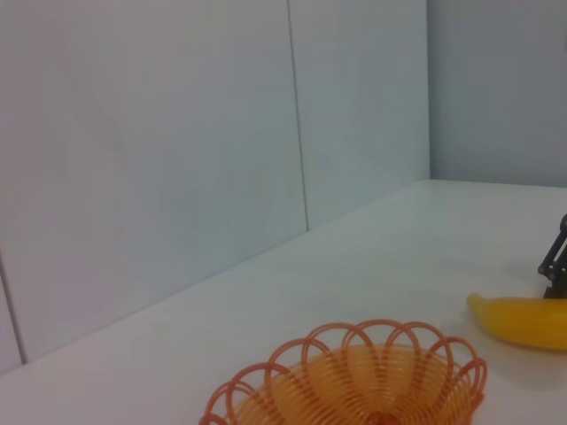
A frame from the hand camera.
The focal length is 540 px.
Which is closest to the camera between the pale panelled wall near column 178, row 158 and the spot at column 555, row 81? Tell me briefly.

The pale panelled wall near column 178, row 158, I think.

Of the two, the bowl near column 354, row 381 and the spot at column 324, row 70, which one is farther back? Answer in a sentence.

The spot at column 324, row 70 is more distant.

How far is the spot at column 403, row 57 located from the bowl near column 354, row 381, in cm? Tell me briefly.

About 63.5 cm apart.

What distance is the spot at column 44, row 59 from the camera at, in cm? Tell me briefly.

Estimated at 42.7 cm.

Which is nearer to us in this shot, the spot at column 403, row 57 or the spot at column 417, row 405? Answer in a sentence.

The spot at column 417, row 405 is closer to the camera.

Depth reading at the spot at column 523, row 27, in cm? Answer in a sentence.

That's 81.1 cm.

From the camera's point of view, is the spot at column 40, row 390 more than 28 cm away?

Yes

